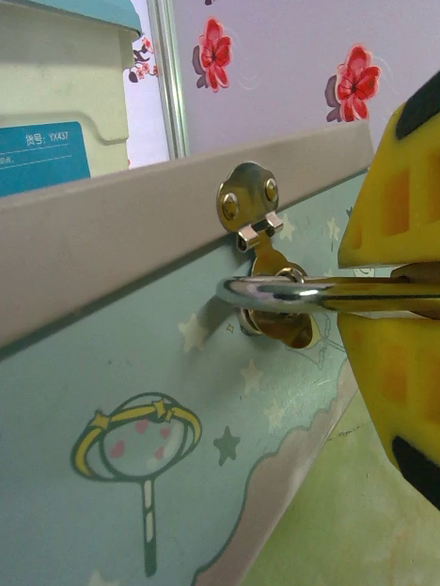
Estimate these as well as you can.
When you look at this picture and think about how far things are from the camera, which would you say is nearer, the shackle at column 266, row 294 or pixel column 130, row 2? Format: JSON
{"answer": "shackle at column 266, row 294"}
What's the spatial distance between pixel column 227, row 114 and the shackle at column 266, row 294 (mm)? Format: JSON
{"answer_mm": 765}
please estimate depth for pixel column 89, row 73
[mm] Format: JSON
{"answer_mm": 215}
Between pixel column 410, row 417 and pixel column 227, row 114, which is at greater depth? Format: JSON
{"answer": "pixel column 227, row 114"}
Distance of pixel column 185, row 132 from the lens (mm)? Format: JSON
{"answer_mm": 798}
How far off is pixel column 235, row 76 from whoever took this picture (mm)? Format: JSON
{"answer_mm": 706}
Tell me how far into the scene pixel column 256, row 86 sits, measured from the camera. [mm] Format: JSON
{"answer_mm": 697}
